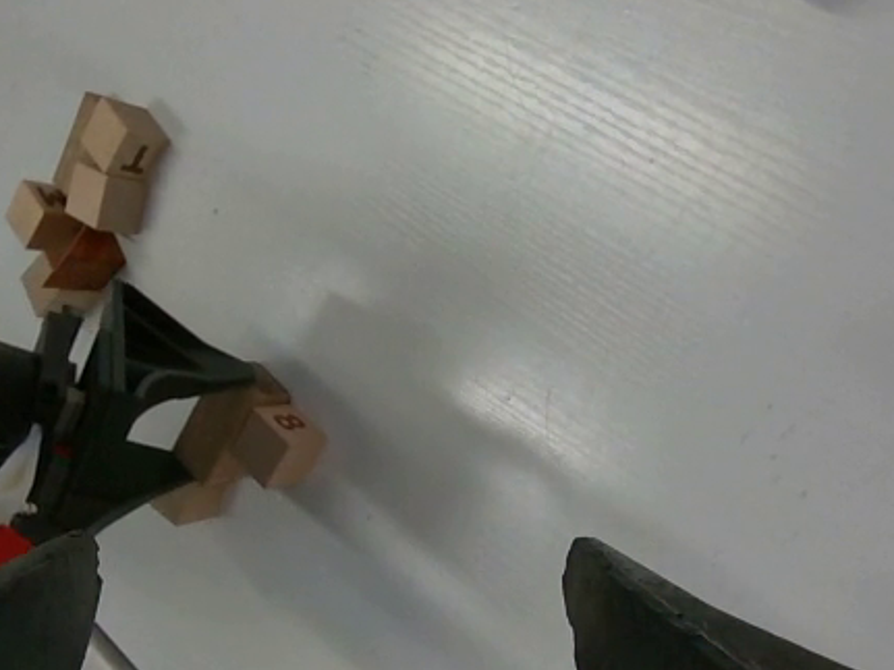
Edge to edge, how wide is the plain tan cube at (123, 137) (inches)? I'd say 1.7 in.
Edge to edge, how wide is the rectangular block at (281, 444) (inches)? I'd say 1.6 in.
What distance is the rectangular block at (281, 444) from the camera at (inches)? About 15.4 in from the camera.
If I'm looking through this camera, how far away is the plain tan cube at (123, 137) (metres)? About 0.432 m.
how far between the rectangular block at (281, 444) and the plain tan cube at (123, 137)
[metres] Best guess: 0.191 m.
